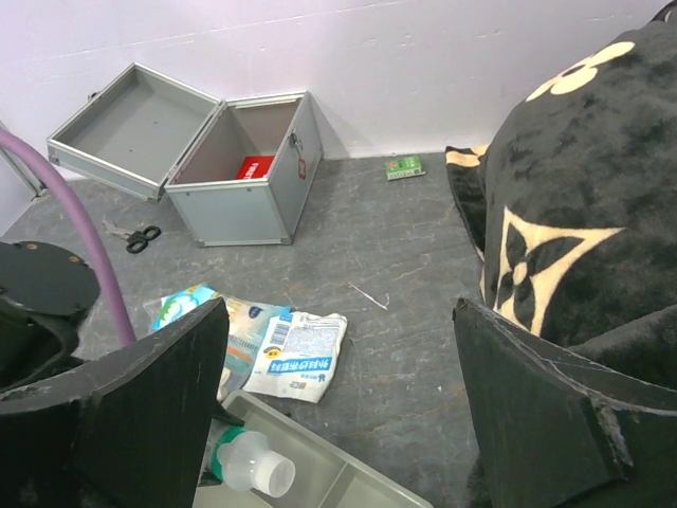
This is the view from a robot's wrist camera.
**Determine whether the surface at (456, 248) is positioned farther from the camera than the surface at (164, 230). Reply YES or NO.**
NO

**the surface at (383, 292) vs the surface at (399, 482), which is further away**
surface at (383, 292)

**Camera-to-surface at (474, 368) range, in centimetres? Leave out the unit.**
12.5

